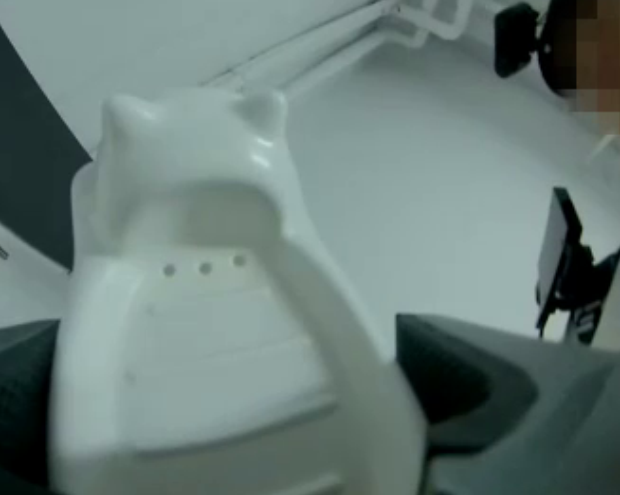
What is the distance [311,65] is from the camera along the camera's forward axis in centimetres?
118.7

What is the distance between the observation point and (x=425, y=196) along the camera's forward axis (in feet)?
4.07

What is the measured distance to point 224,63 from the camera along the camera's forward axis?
2.664 feet

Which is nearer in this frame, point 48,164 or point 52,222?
point 48,164

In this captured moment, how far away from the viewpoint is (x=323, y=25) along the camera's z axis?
3.246 feet

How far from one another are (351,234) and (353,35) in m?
1.09

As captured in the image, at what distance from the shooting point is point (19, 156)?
310mm

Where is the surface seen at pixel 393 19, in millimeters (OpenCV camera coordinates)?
(589, -1314, 1417)

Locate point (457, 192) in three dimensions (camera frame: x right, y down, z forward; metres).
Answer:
(0.672, -0.220, 1.274)

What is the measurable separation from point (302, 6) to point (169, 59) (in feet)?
2.02

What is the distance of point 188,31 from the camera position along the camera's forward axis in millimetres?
622

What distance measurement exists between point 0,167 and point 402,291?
117.2 centimetres

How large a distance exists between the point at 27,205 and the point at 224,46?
2.530ft

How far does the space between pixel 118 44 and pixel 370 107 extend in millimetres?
1261

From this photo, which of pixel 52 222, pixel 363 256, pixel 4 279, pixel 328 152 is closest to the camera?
pixel 4 279

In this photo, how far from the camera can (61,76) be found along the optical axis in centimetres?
43.4

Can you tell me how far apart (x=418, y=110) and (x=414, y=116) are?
6.6 centimetres

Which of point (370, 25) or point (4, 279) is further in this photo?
point (370, 25)

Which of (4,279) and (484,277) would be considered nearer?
(4,279)

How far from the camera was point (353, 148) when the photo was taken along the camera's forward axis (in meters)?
1.29

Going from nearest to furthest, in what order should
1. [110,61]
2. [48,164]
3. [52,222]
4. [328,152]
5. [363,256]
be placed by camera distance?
1. [48,164]
2. [52,222]
3. [110,61]
4. [363,256]
5. [328,152]

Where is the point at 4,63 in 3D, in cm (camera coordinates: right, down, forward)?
(-42.7, -24.6, 20.0)

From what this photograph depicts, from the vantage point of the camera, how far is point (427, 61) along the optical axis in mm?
1724
